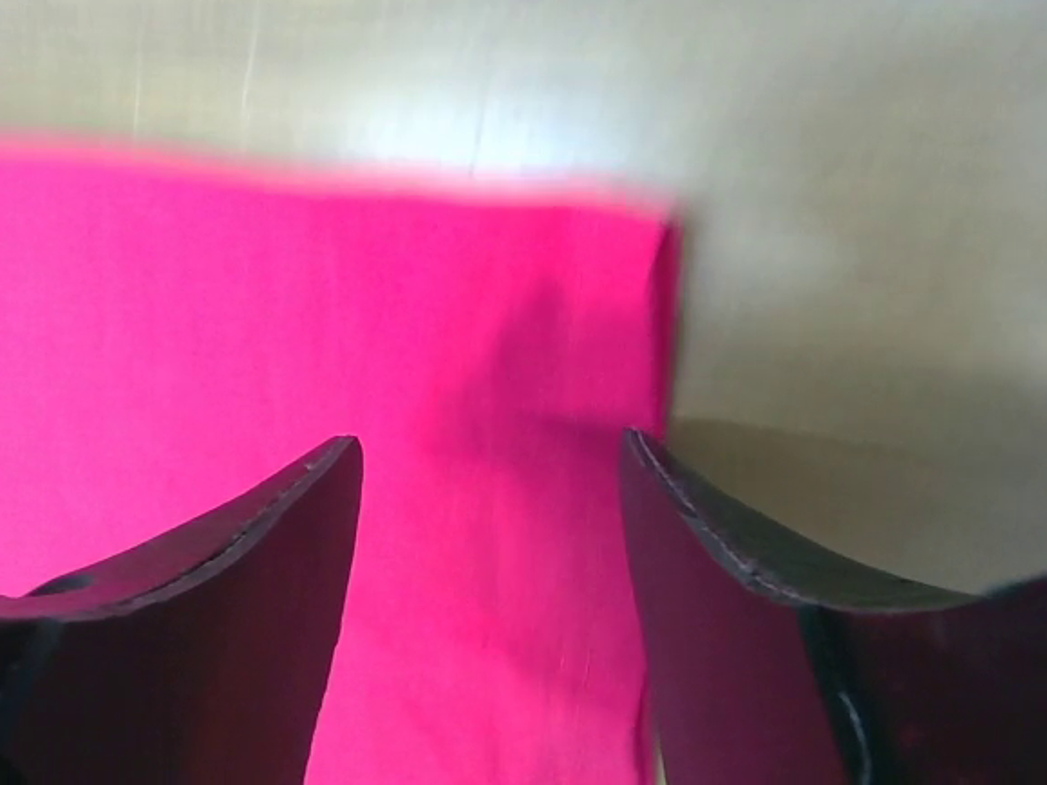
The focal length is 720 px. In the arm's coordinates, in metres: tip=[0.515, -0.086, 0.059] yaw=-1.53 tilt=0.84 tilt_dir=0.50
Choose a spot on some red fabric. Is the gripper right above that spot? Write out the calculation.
Red fabric: pixel (154, 328)
Going straight down, the gripper lands at: (536, 423)
Gap right in the image ~ -0.133 m
Gap up in the image ~ 0.018 m
Image right, in the arm's axes = (cos(yaw), sin(yaw)) = (cos(-1.53), sin(-1.53)) = (0.041, -0.999)
Image up, in the arm's axes = (-sin(yaw), cos(yaw)) = (0.999, 0.041)
Move = gap right * image right + gap up * image up = -0.133 * (0.041, -0.999) + 0.018 * (0.999, 0.041) = (0.013, 0.134) m
New position = tip + move = (0.515, -0.086) + (0.013, 0.134) = (0.528, 0.048) m
Distance to move = sqrt(0.013**2 + 0.134**2) = 0.135 m
Lined up (within 0.02 m)? 0.135 >= 0.02, so no
